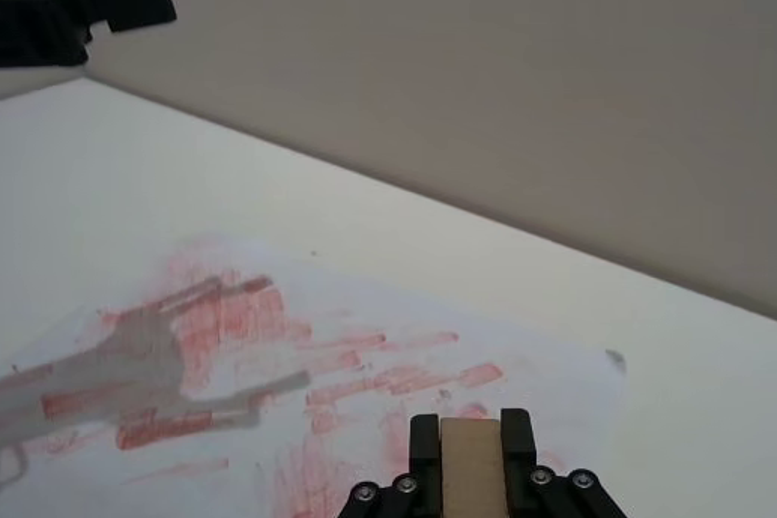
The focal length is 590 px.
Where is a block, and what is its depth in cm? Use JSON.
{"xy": [474, 496], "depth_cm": 15.0}
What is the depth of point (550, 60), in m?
0.330
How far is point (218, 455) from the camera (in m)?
0.261
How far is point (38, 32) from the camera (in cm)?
15.8
